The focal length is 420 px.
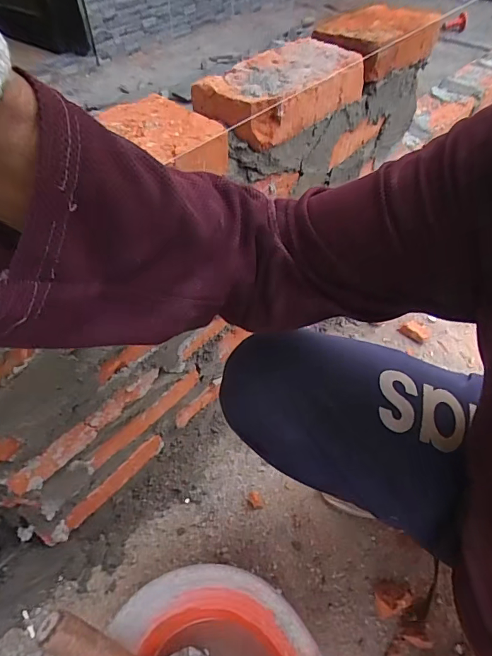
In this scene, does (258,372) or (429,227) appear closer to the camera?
(429,227)

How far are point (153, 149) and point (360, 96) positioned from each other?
1.018 feet

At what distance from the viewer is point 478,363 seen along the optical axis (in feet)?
1.731

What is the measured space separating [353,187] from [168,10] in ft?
6.277

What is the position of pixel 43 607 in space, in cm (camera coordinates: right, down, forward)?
(-26.7, 36.8, 55.7)

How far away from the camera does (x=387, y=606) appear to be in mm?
544

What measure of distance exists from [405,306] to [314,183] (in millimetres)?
317

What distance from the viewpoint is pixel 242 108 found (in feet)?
1.375

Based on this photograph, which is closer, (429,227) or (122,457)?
(429,227)

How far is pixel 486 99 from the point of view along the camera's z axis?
0.955 metres

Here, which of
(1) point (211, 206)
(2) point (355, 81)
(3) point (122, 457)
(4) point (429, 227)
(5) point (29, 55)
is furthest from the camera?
(5) point (29, 55)

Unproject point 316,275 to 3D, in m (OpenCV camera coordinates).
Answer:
(0.045, -0.033, 0.269)

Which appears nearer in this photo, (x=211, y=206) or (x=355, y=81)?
(x=211, y=206)

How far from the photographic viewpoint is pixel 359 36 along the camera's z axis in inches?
20.35

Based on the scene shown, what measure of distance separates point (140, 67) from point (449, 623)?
1.932 m

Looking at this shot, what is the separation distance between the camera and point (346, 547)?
60.9 cm

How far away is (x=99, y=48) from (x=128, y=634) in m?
1.918

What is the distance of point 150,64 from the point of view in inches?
67.62

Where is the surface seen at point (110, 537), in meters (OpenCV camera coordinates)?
(-0.195, 0.302, 0.608)

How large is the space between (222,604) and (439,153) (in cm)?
50.3

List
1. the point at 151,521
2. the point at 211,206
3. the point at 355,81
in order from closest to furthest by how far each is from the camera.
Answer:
1. the point at 211,206
2. the point at 355,81
3. the point at 151,521

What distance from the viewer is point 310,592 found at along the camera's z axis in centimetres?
57.4

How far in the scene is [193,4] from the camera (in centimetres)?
178.0
